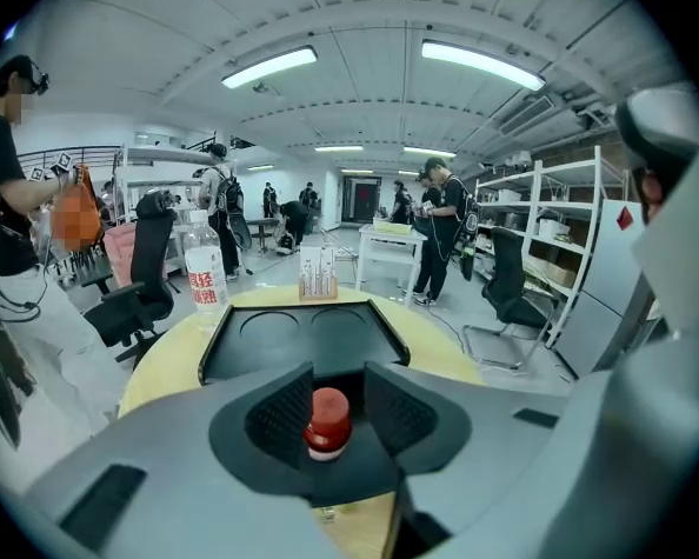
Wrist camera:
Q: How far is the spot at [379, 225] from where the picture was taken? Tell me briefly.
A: It's 5.4 ft away.
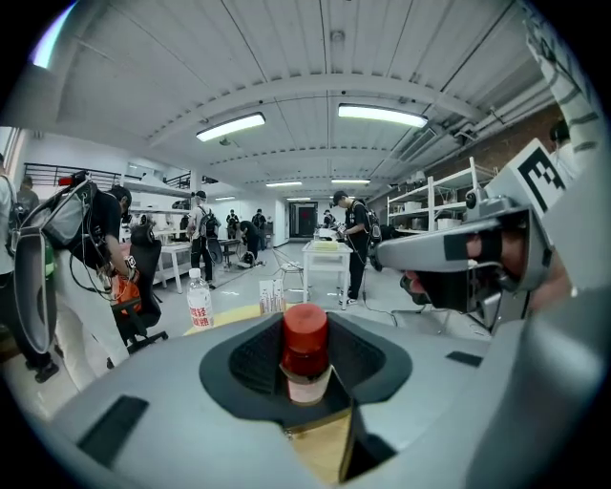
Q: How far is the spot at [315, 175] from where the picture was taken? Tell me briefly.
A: It's 15.3 ft away.
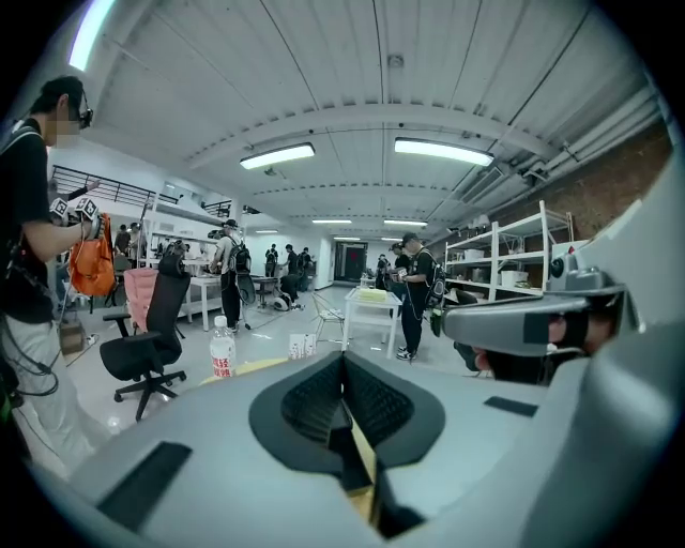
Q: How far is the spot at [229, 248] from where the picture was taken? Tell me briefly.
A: It's 6.6 ft away.
